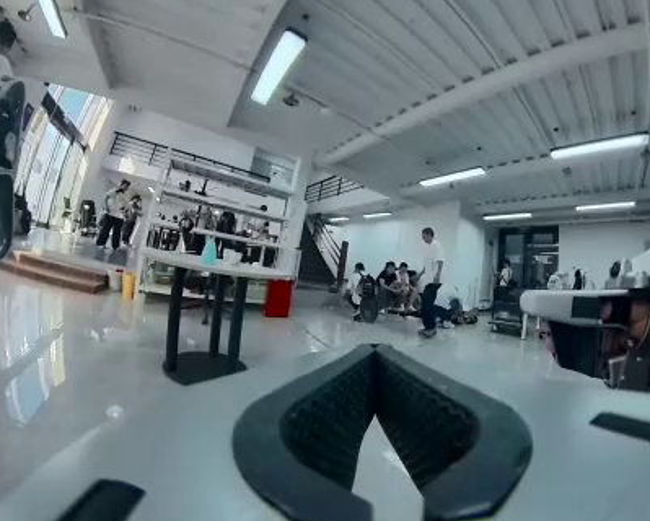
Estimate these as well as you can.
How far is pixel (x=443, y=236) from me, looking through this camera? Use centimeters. 523.6 cm.
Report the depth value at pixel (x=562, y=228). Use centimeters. 443.0 cm.
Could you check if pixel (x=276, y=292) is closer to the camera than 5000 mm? Yes.
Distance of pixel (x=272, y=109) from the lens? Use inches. 127.7 in.
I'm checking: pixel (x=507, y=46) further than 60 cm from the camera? Yes.
